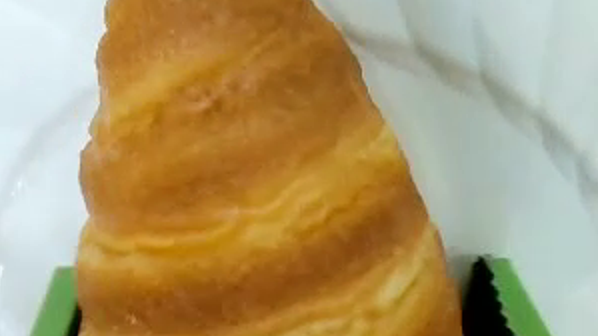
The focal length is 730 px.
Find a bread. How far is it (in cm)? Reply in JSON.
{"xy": [251, 205], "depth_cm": 10.0}
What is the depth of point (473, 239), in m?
0.136
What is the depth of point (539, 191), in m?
0.130
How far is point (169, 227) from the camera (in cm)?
10.2
